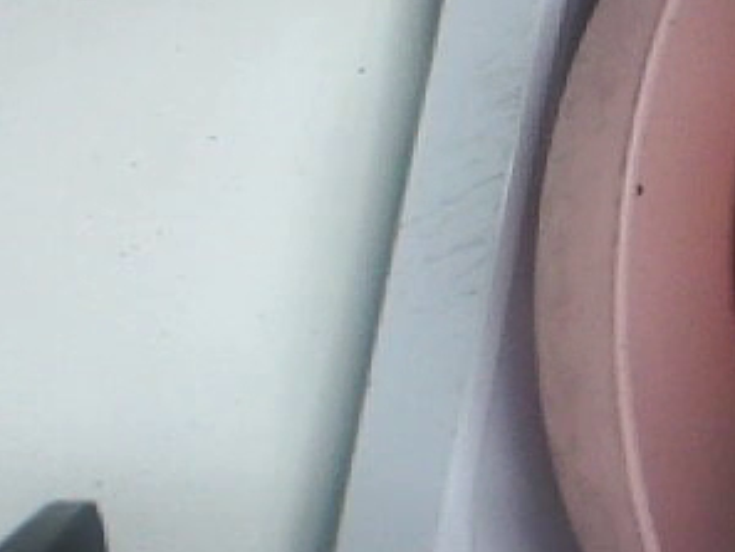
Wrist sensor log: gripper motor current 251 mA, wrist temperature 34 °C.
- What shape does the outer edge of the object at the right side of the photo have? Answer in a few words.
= Curved, like part of a circle
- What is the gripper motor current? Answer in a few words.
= 251 mA
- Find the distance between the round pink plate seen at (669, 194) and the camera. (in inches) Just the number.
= 10.3
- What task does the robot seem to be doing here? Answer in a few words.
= Unclear, perhaps approaching the pink object
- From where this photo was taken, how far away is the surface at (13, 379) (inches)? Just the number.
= 8.8
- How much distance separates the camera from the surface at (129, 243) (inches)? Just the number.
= 9.3
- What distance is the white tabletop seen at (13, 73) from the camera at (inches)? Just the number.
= 8.6
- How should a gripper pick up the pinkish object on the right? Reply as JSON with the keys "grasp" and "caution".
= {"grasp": "pinch it by the rim", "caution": "close gently and keep it level while lifting"}
